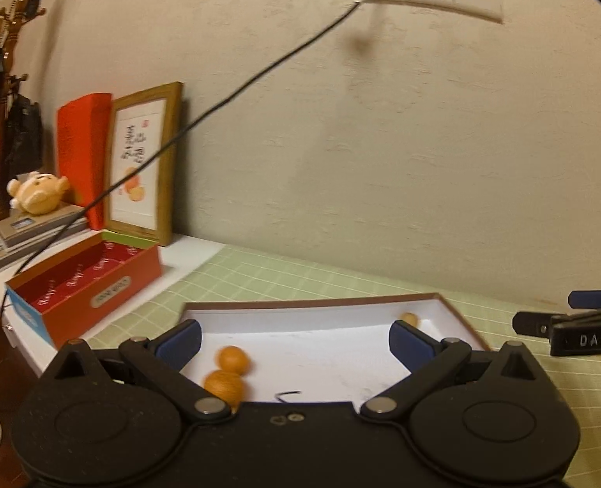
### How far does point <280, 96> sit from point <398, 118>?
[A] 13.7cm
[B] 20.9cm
[B] 20.9cm

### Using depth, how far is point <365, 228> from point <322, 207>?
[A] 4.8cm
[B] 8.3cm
[B] 8.3cm

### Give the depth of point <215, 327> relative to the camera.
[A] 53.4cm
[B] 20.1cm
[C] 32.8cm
[C] 32.8cm

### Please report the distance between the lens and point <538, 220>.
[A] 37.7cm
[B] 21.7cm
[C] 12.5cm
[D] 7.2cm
[A] 37.7cm

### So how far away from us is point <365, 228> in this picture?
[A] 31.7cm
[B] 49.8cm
[B] 49.8cm

